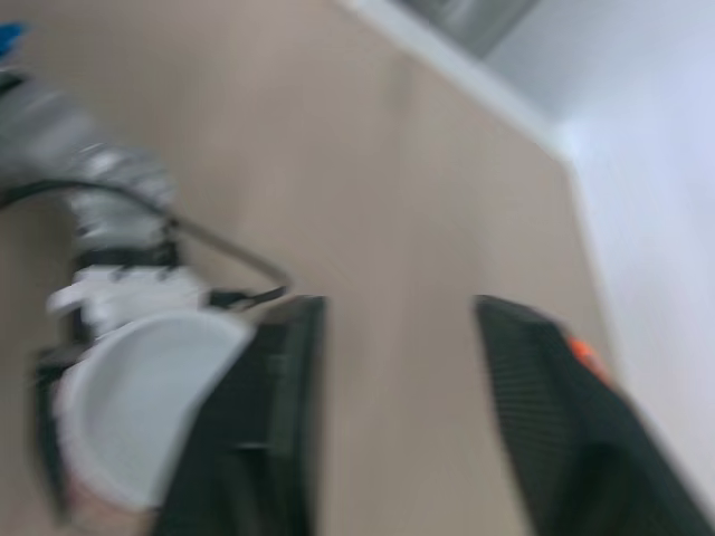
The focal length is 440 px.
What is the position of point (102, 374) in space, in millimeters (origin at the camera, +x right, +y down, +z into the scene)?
(-74, 30, 125)

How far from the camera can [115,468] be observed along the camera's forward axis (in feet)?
0.393

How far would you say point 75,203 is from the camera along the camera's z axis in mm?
241

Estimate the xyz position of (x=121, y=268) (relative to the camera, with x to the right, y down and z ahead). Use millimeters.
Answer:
(-127, 0, 232)

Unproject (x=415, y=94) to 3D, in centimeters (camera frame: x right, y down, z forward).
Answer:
(7.4, -23.5, 58.8)

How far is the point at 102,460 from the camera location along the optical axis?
0.389 feet

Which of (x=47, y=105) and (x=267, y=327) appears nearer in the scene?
(x=267, y=327)

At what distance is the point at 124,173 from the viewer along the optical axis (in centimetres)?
24.9

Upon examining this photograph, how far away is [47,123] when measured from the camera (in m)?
0.242

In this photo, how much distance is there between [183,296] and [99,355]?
0.120m

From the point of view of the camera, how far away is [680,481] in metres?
0.057

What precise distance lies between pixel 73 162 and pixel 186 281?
90 millimetres

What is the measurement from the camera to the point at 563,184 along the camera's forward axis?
0.731 meters

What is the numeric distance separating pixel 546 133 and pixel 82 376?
822 millimetres

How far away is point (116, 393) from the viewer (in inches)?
5.01

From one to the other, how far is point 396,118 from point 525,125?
323 millimetres

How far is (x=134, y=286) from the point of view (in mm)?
229

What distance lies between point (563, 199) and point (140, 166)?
0.647m

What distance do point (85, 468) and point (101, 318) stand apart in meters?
0.114

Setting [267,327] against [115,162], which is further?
[115,162]
